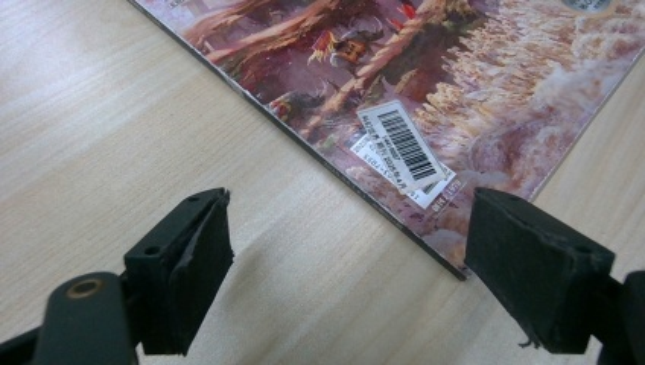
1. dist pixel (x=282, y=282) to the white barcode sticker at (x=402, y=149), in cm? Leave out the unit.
6.6
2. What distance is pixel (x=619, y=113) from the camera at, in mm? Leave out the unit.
143
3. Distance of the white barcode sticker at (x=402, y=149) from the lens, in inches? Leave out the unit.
5.0
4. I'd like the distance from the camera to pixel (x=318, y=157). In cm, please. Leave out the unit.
12.8
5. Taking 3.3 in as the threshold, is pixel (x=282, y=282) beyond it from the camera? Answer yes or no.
yes
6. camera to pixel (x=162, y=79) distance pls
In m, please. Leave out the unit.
0.151
